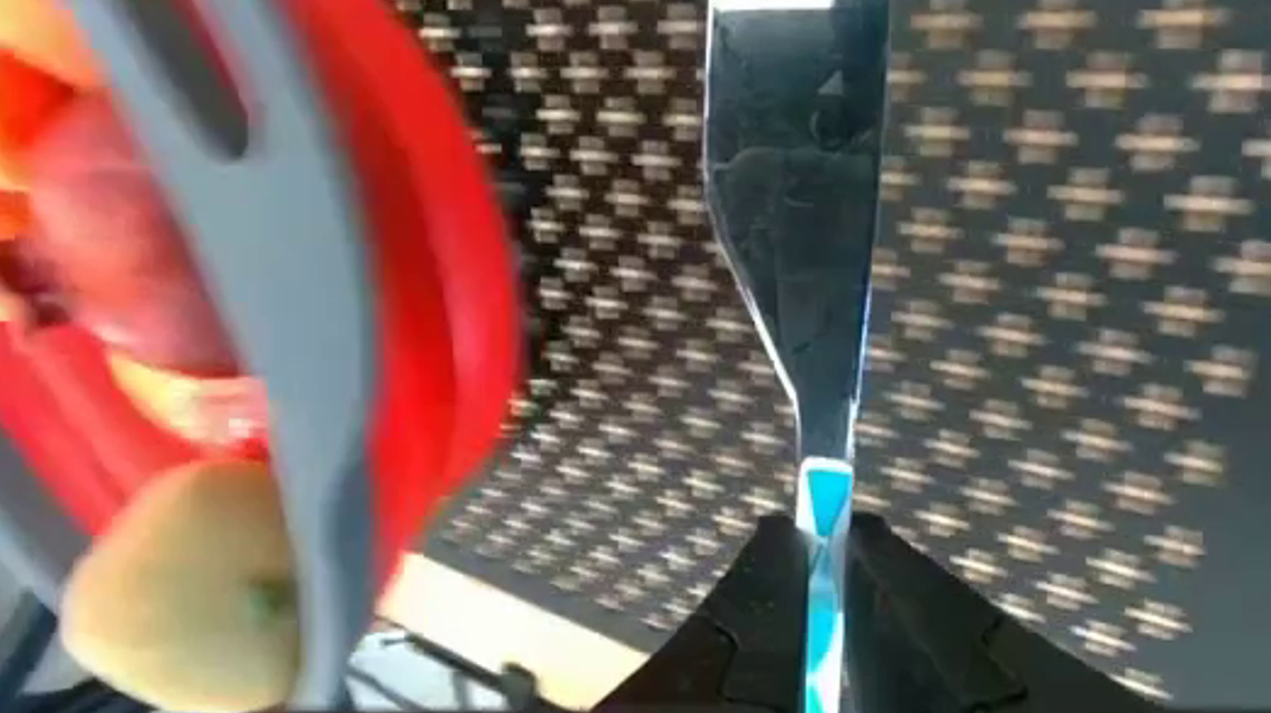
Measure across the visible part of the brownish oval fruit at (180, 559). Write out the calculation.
Real span ≈ 4.5 cm
Endpoints: (180, 468), (180, 711)
Apparent span = 711 − 468 = 243 px
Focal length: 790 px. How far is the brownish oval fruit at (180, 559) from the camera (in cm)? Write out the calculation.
Depth = focal length × real span ÷ apparent span = 790 × 4.5 ÷ 243 = 14.6 cm
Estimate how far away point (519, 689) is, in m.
0.522
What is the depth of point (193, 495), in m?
0.140
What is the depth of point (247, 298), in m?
0.092
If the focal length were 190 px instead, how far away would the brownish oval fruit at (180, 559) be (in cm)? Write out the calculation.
Depth = focal length × real span ÷ apparent span = 190 × 4.5 ÷ 243 = 3.5 cm
